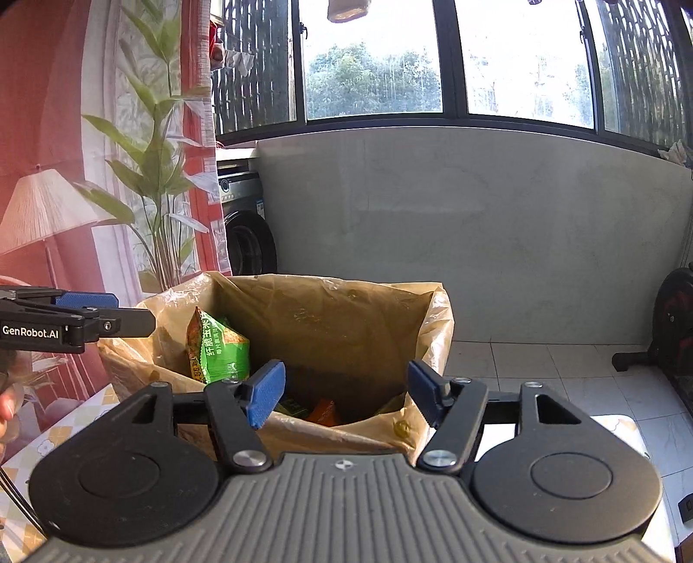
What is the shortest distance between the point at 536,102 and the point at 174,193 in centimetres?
148.2

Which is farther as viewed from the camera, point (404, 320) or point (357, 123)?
point (357, 123)

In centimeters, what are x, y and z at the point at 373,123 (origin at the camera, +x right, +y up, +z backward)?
(13.1, 71.9, -130.3)

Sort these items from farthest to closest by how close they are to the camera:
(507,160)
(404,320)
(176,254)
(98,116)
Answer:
1. (507,160)
2. (176,254)
3. (98,116)
4. (404,320)

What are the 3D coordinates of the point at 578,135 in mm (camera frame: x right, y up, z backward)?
(1058, 677, -1052)

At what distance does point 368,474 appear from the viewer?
5.3 centimetres

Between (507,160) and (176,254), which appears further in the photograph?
(507,160)

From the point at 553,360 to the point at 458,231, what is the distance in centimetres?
74.6

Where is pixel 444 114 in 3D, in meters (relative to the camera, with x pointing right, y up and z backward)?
(0.449, 0.766, -1.255)

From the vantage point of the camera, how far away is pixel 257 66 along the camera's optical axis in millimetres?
1413

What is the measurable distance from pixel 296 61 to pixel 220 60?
0.412m

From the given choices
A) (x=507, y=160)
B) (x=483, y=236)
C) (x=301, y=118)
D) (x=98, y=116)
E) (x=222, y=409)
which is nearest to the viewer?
(x=222, y=409)

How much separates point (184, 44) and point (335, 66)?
930 mm

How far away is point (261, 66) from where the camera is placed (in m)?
1.408

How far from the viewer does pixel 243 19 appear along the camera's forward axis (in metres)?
1.316

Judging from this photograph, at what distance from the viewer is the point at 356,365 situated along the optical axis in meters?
0.352

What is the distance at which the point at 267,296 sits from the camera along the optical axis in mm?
375

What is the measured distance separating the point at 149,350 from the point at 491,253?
4.324 ft

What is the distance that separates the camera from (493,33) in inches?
40.23

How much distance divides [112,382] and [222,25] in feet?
6.213

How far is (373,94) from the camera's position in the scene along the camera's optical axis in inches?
51.50

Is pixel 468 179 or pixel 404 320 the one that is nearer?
pixel 404 320

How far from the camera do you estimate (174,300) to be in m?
0.336
